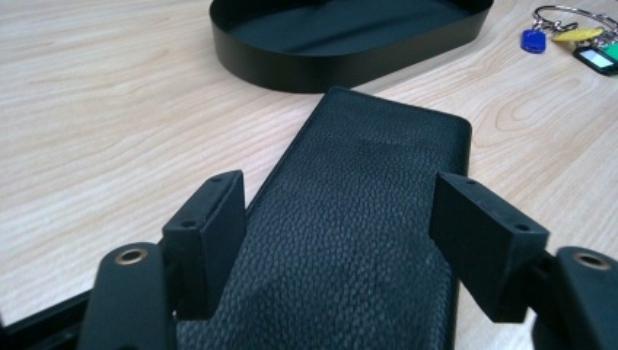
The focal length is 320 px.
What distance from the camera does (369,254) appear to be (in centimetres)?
12.9

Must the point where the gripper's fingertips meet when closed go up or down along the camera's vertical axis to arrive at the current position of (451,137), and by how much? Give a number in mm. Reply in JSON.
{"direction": "up", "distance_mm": 31}

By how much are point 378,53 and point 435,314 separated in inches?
7.42

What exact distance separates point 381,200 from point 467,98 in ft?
0.462

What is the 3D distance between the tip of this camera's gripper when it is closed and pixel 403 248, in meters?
0.042

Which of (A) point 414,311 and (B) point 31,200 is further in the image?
(B) point 31,200

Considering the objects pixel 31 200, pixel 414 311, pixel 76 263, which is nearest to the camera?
pixel 414 311

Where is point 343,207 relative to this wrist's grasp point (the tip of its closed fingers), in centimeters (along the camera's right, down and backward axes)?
(0.7, 0.9, -4.3)

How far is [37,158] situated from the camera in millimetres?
177

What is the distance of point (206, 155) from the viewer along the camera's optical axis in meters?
0.186

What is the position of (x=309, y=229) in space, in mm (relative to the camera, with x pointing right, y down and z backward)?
(0, 24, -143)

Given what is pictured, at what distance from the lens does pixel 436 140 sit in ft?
0.631

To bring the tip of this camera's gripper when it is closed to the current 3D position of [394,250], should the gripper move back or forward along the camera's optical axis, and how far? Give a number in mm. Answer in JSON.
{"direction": "forward", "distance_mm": 18}

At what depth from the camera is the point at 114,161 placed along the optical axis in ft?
0.585

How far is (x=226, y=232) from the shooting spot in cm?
8.2

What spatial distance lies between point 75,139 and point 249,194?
0.378 ft

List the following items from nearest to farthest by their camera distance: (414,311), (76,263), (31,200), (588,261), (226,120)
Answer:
(588,261) < (414,311) < (76,263) < (31,200) < (226,120)

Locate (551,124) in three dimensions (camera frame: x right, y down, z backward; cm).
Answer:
(17.8, -3.7, -23.0)

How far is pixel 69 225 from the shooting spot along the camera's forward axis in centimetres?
15.0

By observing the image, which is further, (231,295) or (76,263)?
(76,263)

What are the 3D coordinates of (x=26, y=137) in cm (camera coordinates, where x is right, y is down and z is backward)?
(-16.8, -2.2, -18.7)

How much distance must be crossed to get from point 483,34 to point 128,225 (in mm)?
367

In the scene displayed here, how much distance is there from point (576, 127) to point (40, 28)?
1.463ft

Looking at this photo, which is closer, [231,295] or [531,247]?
[531,247]

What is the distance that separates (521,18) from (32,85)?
1.583ft

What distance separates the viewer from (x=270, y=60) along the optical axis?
219 millimetres

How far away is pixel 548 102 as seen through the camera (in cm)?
24.9
